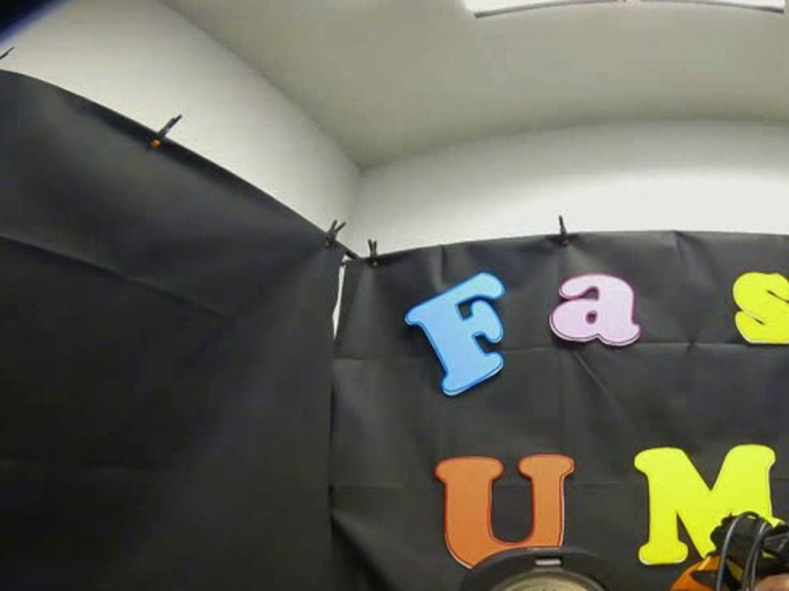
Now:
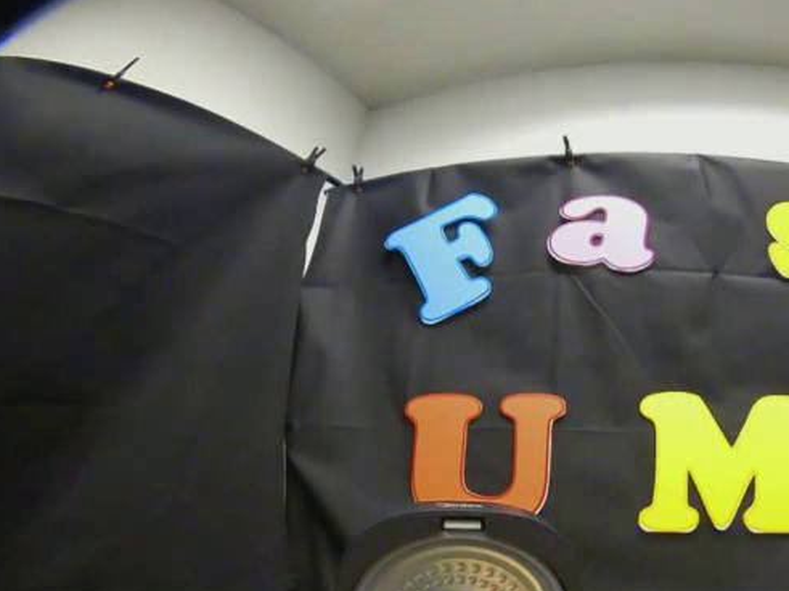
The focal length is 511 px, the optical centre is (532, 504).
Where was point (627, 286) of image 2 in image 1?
[618, 358]
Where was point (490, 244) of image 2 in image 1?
[500, 322]
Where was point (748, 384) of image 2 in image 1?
[722, 437]
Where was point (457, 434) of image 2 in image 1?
[482, 491]
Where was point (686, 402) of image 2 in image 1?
[672, 455]
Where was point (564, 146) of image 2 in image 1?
[559, 226]
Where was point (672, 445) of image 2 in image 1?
[663, 492]
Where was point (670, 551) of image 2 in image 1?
[666, 579]
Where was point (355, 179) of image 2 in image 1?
[371, 252]
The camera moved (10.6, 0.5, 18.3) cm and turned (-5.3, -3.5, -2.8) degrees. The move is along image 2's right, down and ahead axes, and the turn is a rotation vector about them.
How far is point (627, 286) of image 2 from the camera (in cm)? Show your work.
Same point in image 1: (618, 358)
Lens distortion: too large to triangulate
Depth by eye ≈ 92.5 cm
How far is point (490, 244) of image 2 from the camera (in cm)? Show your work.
Same point in image 1: (500, 322)
Lens distortion: too large to triangulate
Depth by eye ≈ 96.3 cm
